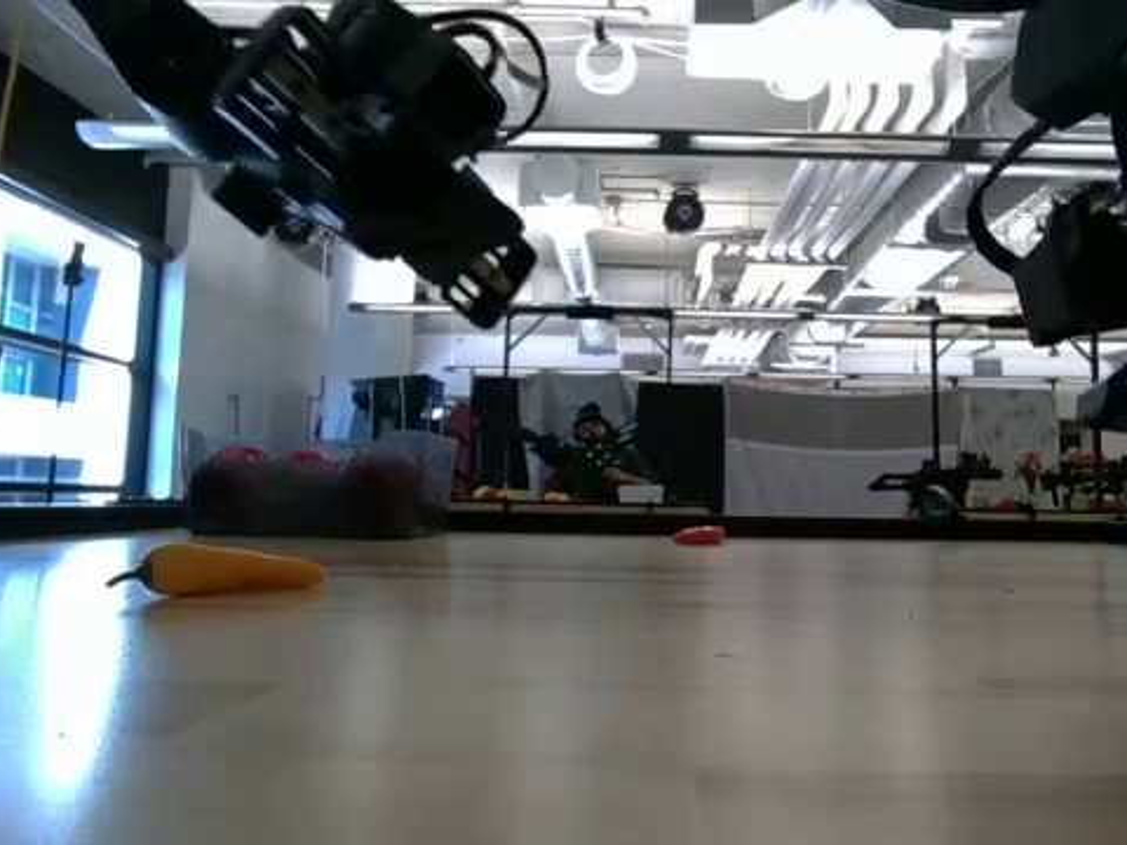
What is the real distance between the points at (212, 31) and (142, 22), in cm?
3.6
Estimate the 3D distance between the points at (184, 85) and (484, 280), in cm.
17.9
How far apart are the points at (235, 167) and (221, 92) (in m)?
0.15
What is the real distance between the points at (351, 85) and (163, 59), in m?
0.09
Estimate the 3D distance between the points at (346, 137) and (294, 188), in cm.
6.5
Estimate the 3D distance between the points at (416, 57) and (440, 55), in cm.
1.1
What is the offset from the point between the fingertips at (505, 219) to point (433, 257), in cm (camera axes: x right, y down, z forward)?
-4.1, 0.8, 3.6
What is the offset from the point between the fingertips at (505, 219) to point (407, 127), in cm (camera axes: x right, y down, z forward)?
-4.8, -4.7, 1.9
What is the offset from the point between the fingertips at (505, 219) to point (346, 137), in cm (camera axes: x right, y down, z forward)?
-7.5, -4.1, 1.6
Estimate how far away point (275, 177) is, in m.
0.41
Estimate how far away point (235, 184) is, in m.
0.43
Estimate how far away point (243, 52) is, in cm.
29.9
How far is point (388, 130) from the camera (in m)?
0.34
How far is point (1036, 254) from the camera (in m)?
0.28
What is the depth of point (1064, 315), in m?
0.27
